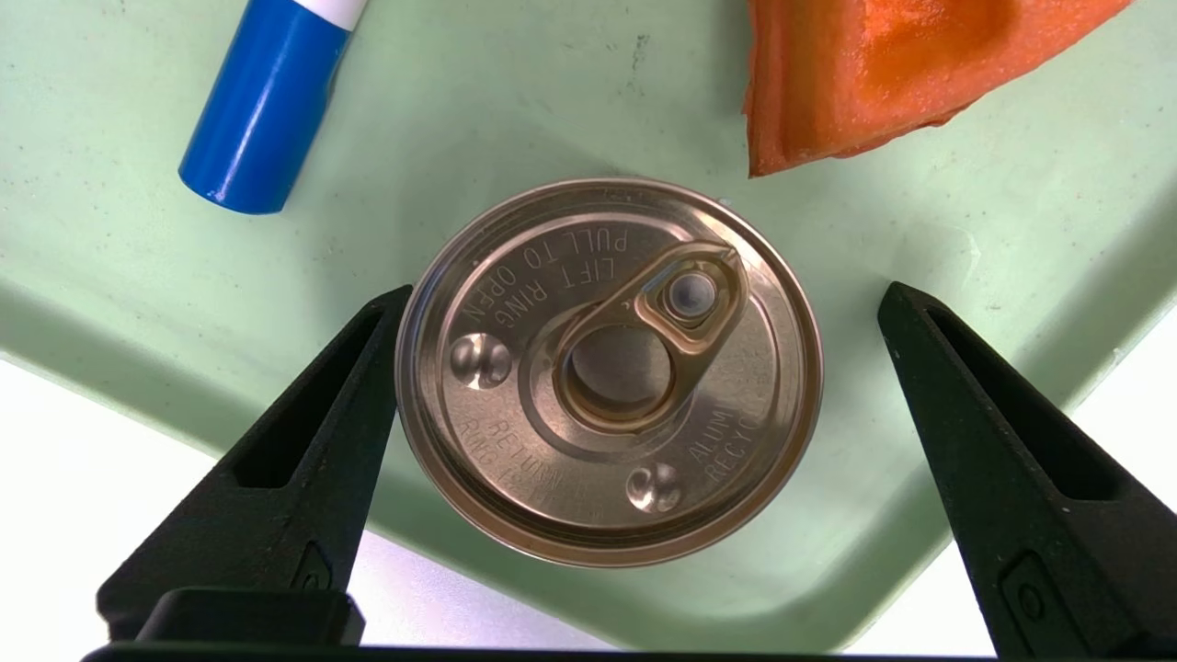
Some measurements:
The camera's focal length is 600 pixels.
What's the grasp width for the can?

about 6.6 cm

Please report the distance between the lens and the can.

about 9.1 cm

